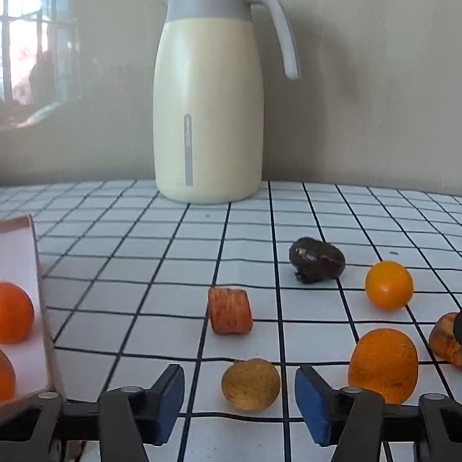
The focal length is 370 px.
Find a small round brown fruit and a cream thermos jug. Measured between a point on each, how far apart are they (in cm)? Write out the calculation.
Small round brown fruit: at (252, 383), depth ≈ 16.5 cm
Cream thermos jug: at (207, 76), depth ≈ 35.3 cm
Gap across the image ≈ 26.8 cm
Depth gap = 35.3 - 16.5 = 18.8 cm
Distance = √(gap across the image² + depth gap²) = √(26.8² + 18.8²) = 32.7 cm
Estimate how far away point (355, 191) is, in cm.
48.3
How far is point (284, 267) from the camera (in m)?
0.300
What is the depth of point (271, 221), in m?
0.383
